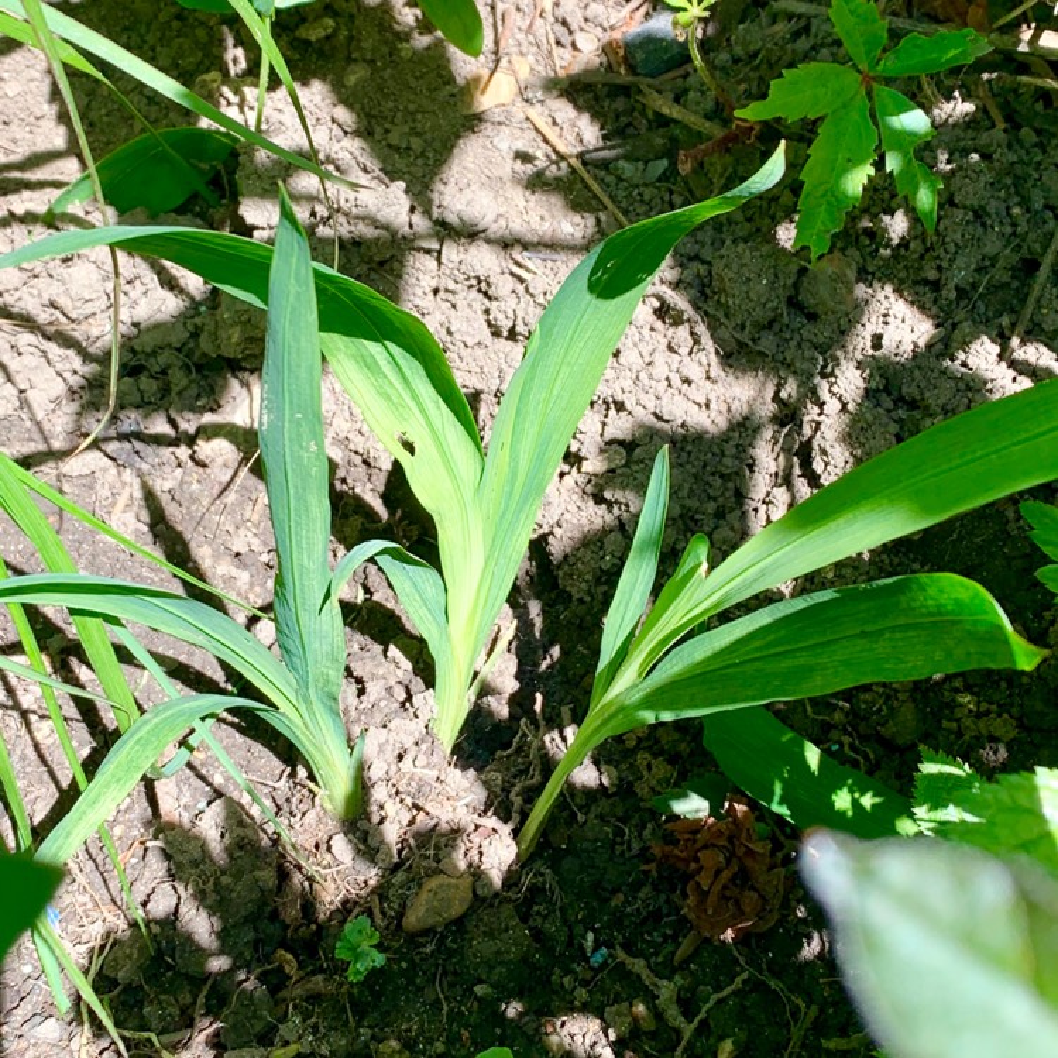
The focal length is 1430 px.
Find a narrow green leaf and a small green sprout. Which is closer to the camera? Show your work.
Narrow green leaf: at (301, 469), depth ≈ 37.9 cm
Small green sprout: at (359, 948), depth ≈ 46.2 cm
Depths: 37.9 < 46.2
Answer: narrow green leaf
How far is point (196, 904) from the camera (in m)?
0.47
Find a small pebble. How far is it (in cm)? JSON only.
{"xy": [438, 903], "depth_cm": 46.8}
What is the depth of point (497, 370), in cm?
52.4
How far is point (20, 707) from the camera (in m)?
0.48
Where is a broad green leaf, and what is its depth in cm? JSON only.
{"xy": [806, 658], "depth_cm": 38.0}
